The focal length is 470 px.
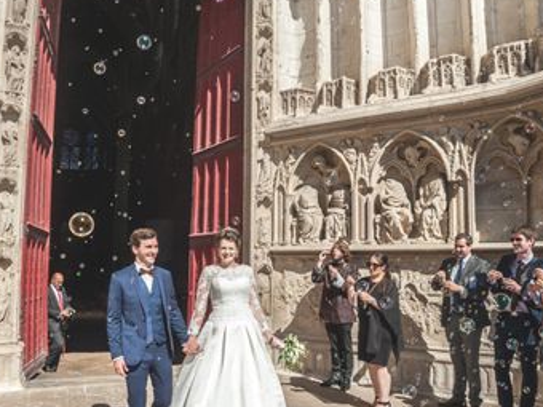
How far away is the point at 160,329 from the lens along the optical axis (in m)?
4.11

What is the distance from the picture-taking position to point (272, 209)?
8.42 metres

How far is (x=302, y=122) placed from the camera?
8192mm

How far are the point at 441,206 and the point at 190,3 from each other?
10.5 metres

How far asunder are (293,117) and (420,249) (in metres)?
3.29

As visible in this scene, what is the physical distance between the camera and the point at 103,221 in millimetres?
24599

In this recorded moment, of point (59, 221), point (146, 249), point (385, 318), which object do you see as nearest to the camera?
point (146, 249)

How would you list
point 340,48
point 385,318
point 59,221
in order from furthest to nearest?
point 59,221
point 340,48
point 385,318

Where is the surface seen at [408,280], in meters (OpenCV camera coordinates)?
(2.01, 1.13, 7.03)

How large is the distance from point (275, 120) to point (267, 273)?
2.75 metres

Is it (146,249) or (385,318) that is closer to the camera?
(146,249)

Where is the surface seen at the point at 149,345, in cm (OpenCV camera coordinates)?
(-104, 120, 398)

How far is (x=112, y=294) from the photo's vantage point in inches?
156

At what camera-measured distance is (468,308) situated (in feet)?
18.6

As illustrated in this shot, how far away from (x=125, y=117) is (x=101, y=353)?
15.6 meters

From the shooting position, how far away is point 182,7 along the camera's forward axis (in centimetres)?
1503

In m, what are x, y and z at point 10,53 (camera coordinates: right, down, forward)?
(-3.86, -2.22, 6.93)

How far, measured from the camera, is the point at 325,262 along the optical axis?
271 inches

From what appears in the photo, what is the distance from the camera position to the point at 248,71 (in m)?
8.90

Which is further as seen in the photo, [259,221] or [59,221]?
[59,221]

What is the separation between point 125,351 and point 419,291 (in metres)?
4.53

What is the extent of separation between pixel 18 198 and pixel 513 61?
7467 millimetres
